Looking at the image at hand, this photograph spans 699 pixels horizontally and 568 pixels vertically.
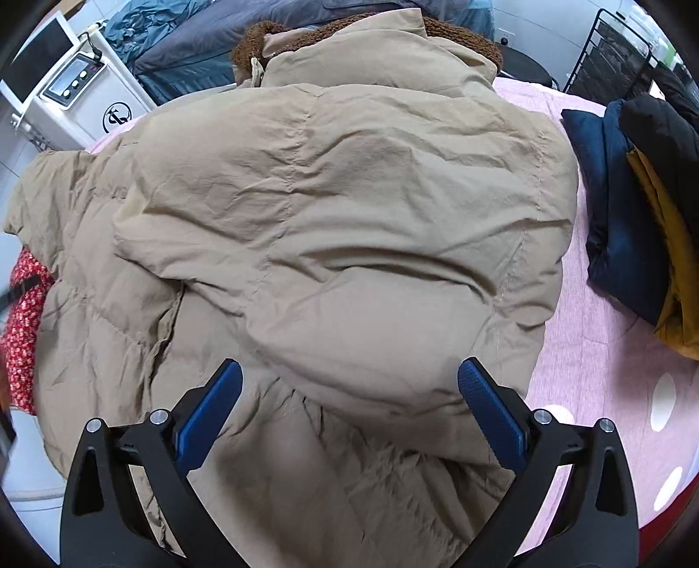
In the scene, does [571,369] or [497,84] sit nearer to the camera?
[571,369]

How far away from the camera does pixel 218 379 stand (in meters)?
0.09

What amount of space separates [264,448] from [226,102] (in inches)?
8.79

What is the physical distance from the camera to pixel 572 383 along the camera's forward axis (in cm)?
16.4

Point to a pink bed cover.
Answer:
(602,358)

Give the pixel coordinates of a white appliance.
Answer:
(83, 104)

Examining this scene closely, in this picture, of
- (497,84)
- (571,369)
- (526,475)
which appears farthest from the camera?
(497,84)

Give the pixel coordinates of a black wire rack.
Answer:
(620, 57)

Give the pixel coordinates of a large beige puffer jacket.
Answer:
[331,227]

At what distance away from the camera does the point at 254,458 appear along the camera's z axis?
0.13m

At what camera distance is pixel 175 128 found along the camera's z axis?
134mm

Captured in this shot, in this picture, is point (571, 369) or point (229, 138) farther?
point (571, 369)

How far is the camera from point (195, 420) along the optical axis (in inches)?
2.60

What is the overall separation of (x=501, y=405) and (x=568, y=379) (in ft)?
0.57

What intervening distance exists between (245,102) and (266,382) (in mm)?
176

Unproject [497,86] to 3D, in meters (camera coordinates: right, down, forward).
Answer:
(0.220, -0.295, 0.275)

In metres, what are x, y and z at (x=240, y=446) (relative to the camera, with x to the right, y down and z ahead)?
(-0.070, 0.103, 0.137)

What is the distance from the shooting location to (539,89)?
267 millimetres

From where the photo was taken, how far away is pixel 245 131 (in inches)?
5.20

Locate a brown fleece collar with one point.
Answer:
[454, 34]

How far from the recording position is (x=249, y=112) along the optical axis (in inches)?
5.20

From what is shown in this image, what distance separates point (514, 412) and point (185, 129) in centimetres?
22.8
